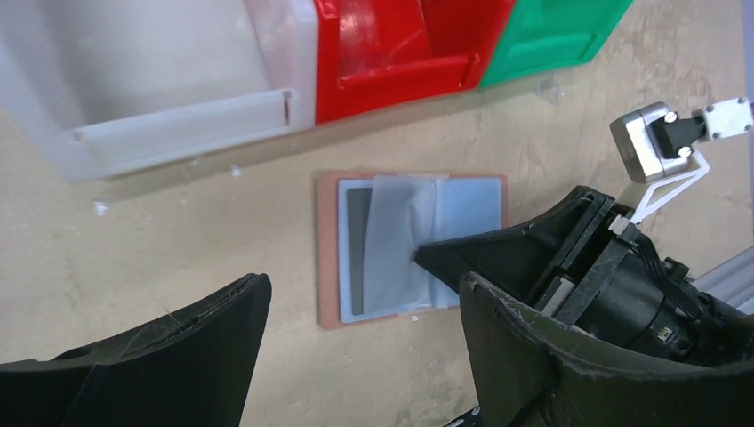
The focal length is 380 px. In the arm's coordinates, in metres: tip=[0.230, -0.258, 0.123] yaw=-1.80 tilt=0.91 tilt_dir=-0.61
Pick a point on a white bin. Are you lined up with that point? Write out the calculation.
White bin: at (148, 84)
Spot straight below the gripper: (296, 255)
Error right in the picture ≈ -0.083 m
Error up in the picture ≈ 0.097 m
Picture right, in the arm's axes = (cos(yaw), sin(yaw)) = (cos(-1.80), sin(-1.80)) = (-0.227, -0.974)
Picture up, in the arm's axes = (-sin(yaw), cos(yaw)) = (0.974, -0.227)
Move = error right × picture right + error up × picture up = -0.083 × (-0.227, -0.974) + 0.097 × (0.974, -0.227) = (0.113, 0.059) m
New position = tip + move = (0.230, -0.258) + (0.113, 0.059) = (0.343, -0.199) m
Length of the move = √(0.113² + 0.059²) = 0.127 m
Lined up (within 0.02 m)? 0.127 ≥ 0.02, so no
